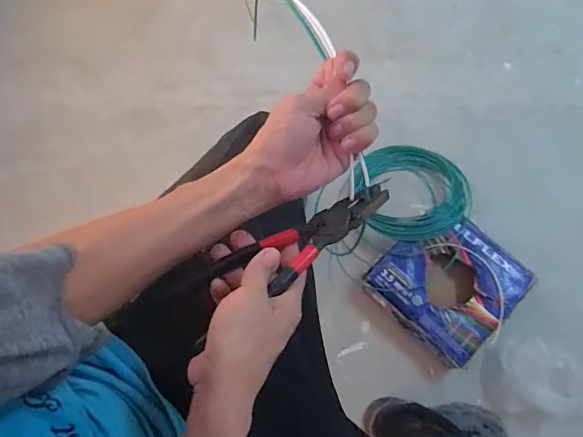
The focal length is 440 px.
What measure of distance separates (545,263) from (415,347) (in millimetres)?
395

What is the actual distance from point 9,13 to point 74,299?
1.604 metres

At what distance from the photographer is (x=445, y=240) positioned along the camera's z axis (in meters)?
1.006

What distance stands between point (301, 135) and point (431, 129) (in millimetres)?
945

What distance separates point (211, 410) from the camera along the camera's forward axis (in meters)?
0.298

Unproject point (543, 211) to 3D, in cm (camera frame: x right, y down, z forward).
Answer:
(64.3, -1.7, 112.5)

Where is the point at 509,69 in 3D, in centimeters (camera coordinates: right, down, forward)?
(62.2, -42.5, 125.5)

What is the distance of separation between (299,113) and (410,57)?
41.01 inches

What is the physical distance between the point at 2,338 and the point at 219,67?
3.799ft

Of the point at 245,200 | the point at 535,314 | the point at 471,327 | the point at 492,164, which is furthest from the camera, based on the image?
the point at 492,164

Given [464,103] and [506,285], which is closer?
[506,285]

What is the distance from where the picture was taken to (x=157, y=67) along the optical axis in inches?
51.78

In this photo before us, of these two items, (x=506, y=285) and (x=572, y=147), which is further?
(x=572, y=147)

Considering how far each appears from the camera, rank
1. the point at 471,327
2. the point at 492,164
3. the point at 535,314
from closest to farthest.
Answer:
1. the point at 471,327
2. the point at 535,314
3. the point at 492,164

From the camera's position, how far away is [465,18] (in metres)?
1.334

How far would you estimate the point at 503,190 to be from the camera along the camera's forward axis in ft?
3.798

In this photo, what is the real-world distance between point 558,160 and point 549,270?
0.986ft

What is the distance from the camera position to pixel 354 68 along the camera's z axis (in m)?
0.374

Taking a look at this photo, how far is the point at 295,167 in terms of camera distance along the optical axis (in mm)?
377

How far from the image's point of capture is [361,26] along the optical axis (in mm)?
1300

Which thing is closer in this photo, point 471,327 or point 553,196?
point 471,327

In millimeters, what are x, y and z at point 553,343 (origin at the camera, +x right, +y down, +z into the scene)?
(602, 288, 1013)

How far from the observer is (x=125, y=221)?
36.8 cm
